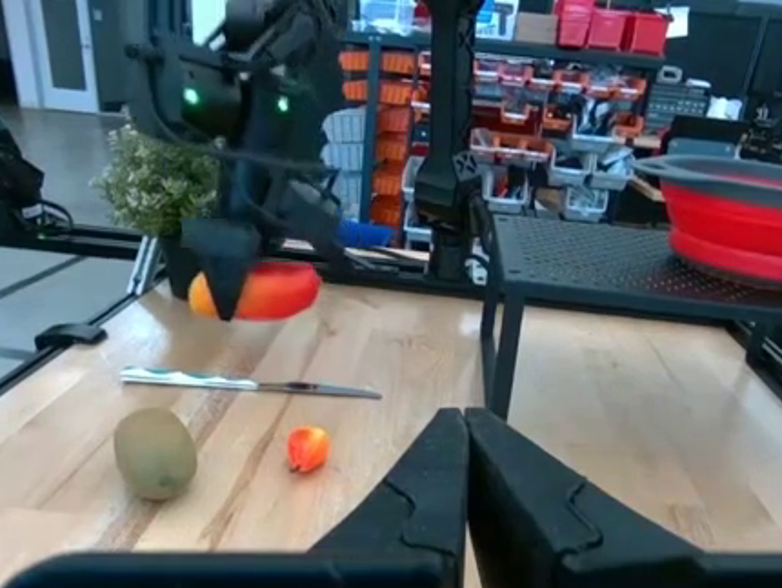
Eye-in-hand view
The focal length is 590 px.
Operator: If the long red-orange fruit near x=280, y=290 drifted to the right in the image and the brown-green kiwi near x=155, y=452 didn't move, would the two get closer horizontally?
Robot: no
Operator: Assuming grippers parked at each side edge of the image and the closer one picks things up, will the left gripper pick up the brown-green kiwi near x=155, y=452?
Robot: yes
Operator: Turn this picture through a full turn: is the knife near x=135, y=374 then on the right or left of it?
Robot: left
